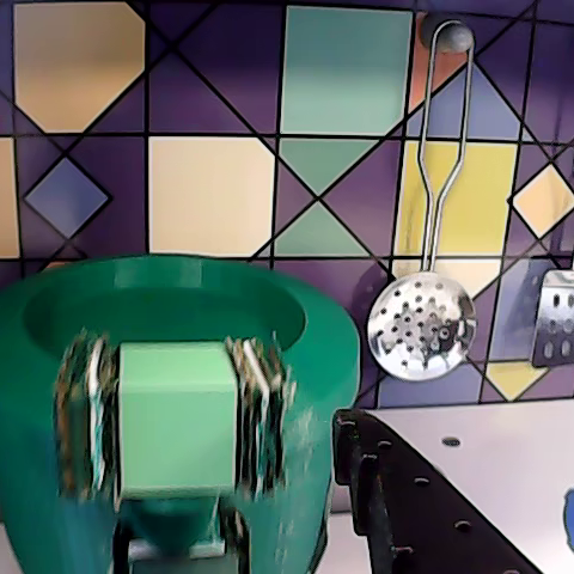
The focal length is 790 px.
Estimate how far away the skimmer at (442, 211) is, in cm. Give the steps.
Real size ≈ 15.4 cm
Edge pixels: (411, 381), (474, 41)
Apparent size = √((474 - 411)² + (381 - 41)²) = 346 px
Distance from the camera = focal length × real size / apparent size = 790 × 15.4 / 346 = 35.2 cm
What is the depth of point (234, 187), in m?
0.334
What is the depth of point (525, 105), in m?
0.341
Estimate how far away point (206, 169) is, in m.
0.329
